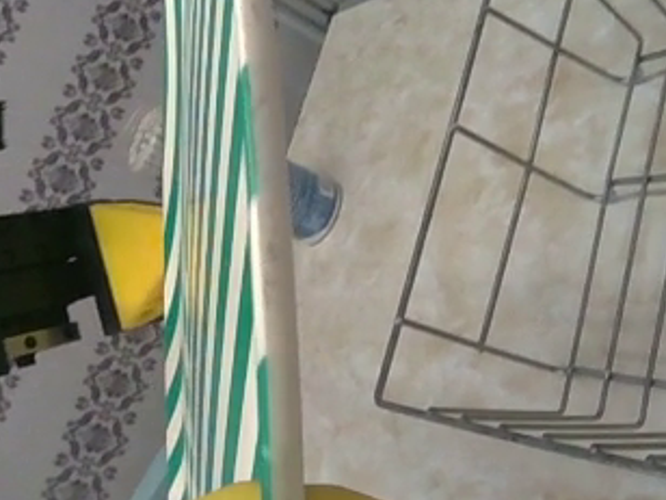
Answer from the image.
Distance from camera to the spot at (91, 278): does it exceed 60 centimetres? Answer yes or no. no
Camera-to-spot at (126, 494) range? 90.2 centimetres
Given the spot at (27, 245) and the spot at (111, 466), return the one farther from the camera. the spot at (111, 466)
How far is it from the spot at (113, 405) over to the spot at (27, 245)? 56.4 centimetres
